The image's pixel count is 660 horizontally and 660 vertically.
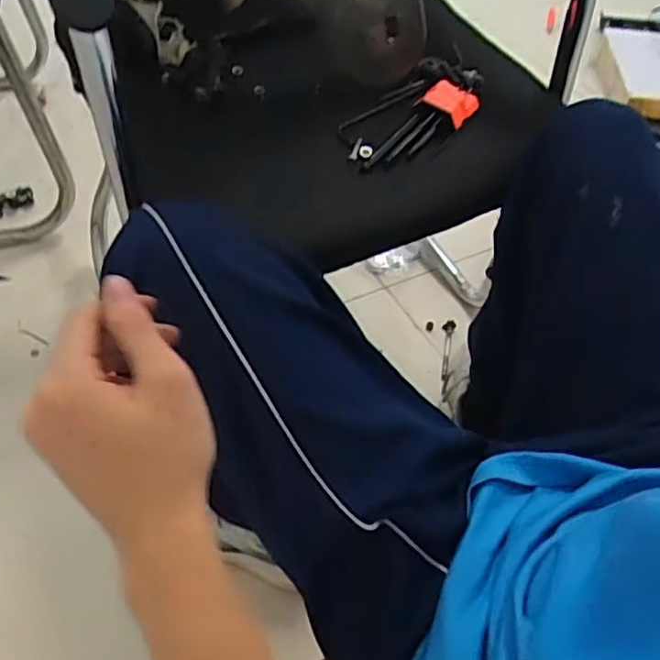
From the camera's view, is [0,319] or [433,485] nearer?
[433,485]

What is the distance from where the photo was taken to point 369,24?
2.205 ft

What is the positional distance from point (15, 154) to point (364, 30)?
1.001 m

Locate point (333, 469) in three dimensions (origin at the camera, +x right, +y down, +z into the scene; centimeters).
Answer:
(0.2, 8.9, 42.1)

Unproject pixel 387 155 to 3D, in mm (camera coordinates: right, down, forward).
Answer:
(57, -173, 642)

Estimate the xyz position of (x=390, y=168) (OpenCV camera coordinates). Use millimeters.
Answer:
(60, -160, 642)

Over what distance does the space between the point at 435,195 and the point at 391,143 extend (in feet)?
0.228

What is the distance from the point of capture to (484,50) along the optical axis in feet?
2.414

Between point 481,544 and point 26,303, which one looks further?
point 26,303

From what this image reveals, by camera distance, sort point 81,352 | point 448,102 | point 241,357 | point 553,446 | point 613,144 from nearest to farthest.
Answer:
point 81,352 < point 241,357 < point 553,446 < point 613,144 < point 448,102

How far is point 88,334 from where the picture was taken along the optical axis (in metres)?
0.311

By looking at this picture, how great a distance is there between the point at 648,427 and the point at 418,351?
547 mm

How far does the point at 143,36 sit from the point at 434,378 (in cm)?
64.0

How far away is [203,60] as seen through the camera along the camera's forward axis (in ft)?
2.202

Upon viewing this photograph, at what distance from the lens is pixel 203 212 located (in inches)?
17.31

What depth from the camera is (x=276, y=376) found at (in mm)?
420

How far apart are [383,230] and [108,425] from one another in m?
0.388

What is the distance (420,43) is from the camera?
712 millimetres

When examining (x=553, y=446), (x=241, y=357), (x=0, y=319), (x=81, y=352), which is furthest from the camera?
(x=0, y=319)

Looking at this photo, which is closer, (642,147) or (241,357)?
(241,357)

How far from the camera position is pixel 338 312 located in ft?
1.592

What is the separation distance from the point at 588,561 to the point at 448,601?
0.316 feet

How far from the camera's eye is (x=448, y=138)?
662 mm
